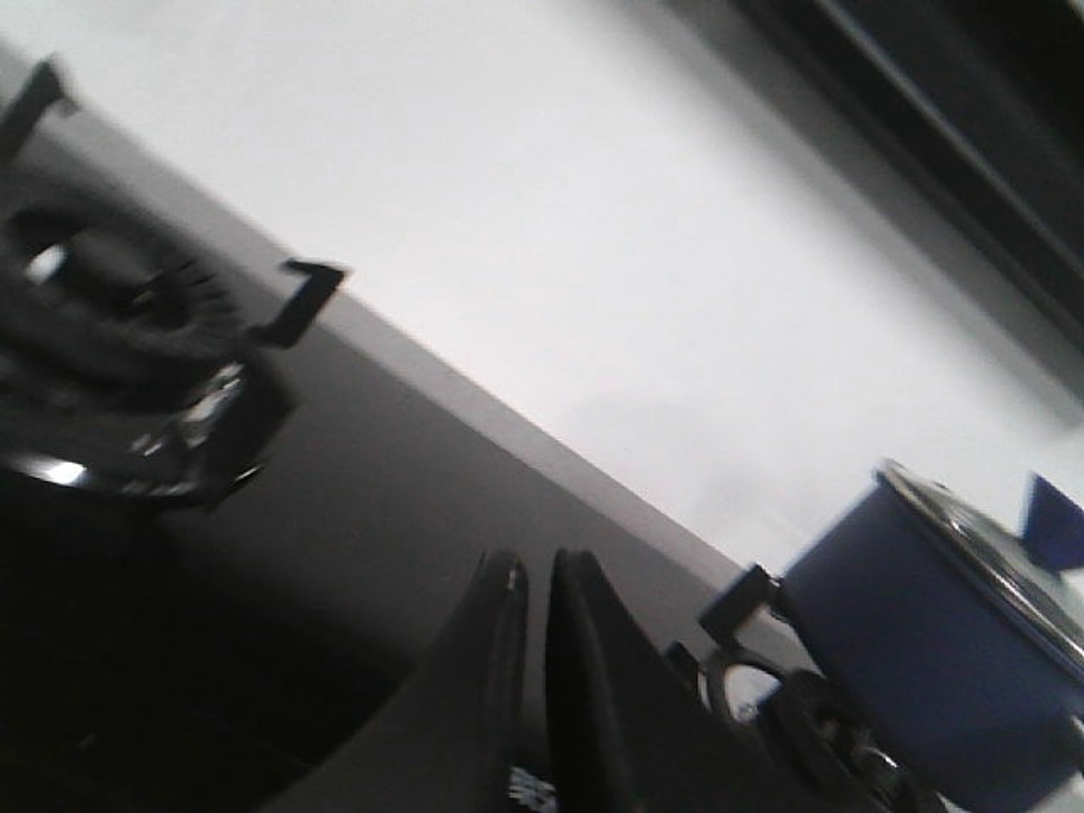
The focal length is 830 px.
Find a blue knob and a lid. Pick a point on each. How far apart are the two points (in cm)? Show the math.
Blue knob: pixel (1056, 517), depth ≈ 40.4 cm
Lid: pixel (1010, 563), depth ≈ 37.7 cm
Gap in the image plane ≈ 4.0 cm
Depth gap = 40.4 - 37.7 = 2.7 cm
Distance = sqrt(gap in the image plane^2 + depth gap^2) = sqrt(4.0^2 + 2.7^2) = 4.8 cm
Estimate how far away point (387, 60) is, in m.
0.533
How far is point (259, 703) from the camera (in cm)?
24.4
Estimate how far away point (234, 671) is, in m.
0.248
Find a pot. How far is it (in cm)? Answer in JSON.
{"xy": [942, 619], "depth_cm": 35.7}
